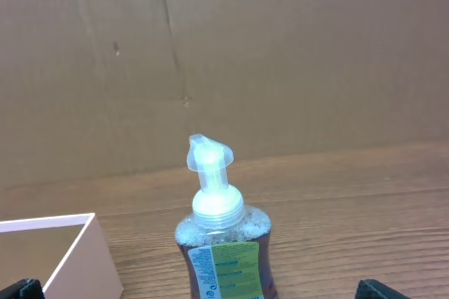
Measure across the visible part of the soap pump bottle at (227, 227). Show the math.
Actual span: about 8.0 cm
Edge pixels: (175, 232), (270, 223)
Apparent span = sqrt((270 - 175)^2 + (232 - 223)^2) = 95 px
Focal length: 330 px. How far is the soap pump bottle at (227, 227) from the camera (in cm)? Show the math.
Depth = focal length * actual span / apparent span = 330 * 8.0 / 95 = 27.8 cm
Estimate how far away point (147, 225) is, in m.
0.480
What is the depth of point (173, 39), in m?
0.540
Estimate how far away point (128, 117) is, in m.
0.612
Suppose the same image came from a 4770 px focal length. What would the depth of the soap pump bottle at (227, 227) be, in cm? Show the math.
Depth = focal length * actual span / apparent span = 4770 * 8.0 / 95 = 401.7 cm
